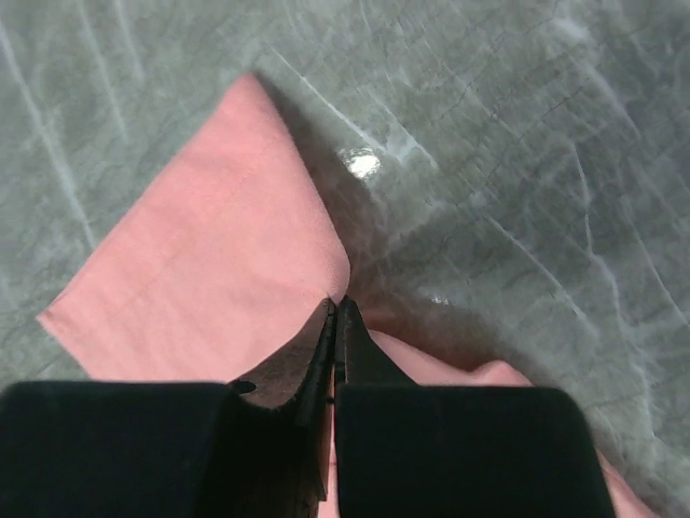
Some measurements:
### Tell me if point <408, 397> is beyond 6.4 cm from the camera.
no

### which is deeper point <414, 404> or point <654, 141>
point <654, 141>

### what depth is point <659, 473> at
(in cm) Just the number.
15.9

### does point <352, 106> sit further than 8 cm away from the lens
yes

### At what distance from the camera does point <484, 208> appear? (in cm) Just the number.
14.2

